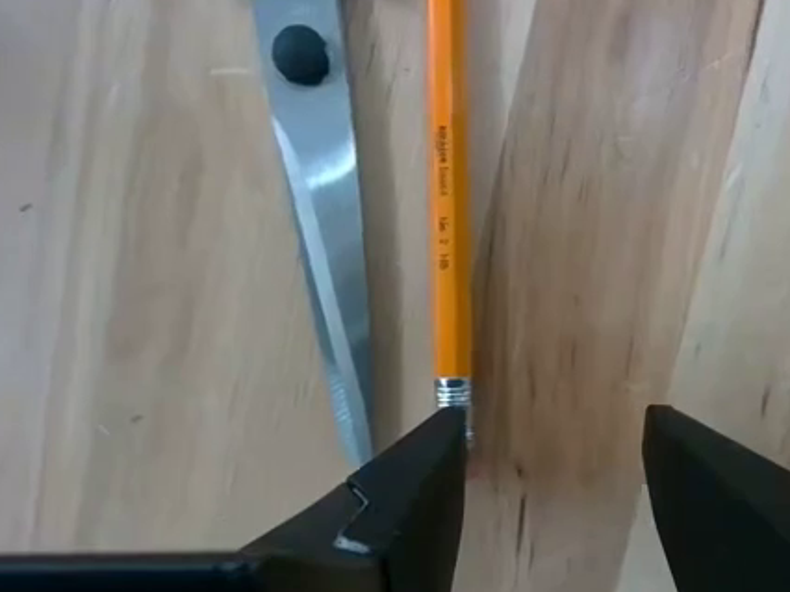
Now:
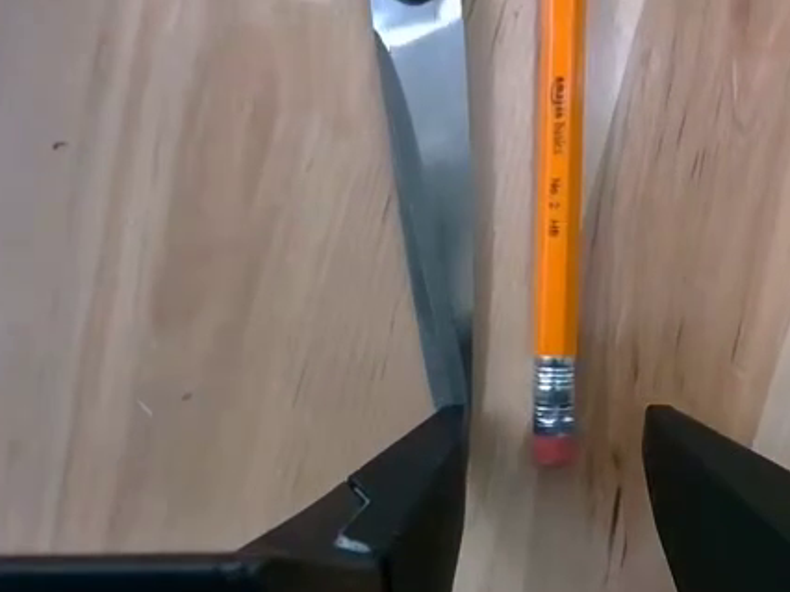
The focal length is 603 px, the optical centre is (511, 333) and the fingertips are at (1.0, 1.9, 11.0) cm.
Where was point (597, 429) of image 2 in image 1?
[498, 443]
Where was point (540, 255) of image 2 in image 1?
[434, 286]
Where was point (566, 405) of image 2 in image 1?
[466, 421]
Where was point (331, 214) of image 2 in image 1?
[251, 256]
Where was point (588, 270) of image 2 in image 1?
[483, 297]
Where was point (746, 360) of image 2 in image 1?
[640, 377]
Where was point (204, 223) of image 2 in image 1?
[147, 266]
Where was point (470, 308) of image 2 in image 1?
[366, 340]
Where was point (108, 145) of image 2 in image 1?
[65, 206]
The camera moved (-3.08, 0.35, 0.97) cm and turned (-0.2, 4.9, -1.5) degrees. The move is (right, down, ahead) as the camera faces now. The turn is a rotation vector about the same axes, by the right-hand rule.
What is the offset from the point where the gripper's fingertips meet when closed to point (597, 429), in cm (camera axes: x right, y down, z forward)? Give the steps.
Match in image 1: (498, 443)
Lens distortion: small
Without the rotation = (498, 443) rotated by (0.2, -4.9, 1.5) degrees = (443, 440)
Disparity in x = 443 - 597 = -154 px
Pixels from centre = 443 - 511 = -68 px
Depth = (focal length * move right - pixels from centre * move ahead) / disparity = (603 * (-3.08) - (-68) * 0.97) / (-154) = (-1857.24 - (-65.96)) / (-154) = -1791.28 / (-154) = 11.6 cm
Right of the camera = (x - centre x) * depth / focal length = (597 - 511) * 11.6 / 603 = 1.7 cm
Down from the camera = (y - centre y) * depth / focal length = (429 - 333) * 11.6 / 603 = 1.8 cm
From the fingertips = (right, down, depth) - fingertips = (1.7, 1.8, 11.6) - (1.0, 1.9, 11.0) = (0.7, -0.1, 0.6) cm
Between the fingers? maybe
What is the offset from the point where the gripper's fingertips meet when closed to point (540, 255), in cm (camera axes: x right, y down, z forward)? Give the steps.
Match in image 1: (434, 286)
Lens distortion: small
Without the rotation = (434, 286) rotated by (0.2, -4.9, 1.5) degrees = (382, 280)
Disparity in x = 382 - 540 = -158 px
Pixels from centre = 382 - 511 = -129 px
Depth = (focal length * move right - pixels from centre * move ahead) / disparity = (603 * (-3.08) - (-129) * 0.97) / (-158) = (-1857.24 - (-125.13)) / (-158) = -1732.11 / (-158) = 11.0 cm
Right of the camera = (x - centre x) * depth / focal length = (540 - 511) * 11.0 / 603 = 0.5 cm
Down from the camera = (y - centre y) * depth / focal length = (255 - 333) * 11.0 / 603 = -1.4 cm
From the fingertips = (right, down, depth) - fingertips = (0.5, -1.4, 11.0) - (1.0, 1.9, 11.0) = (-0.5, -3.3, 0.0) cm
Between the fingers? no
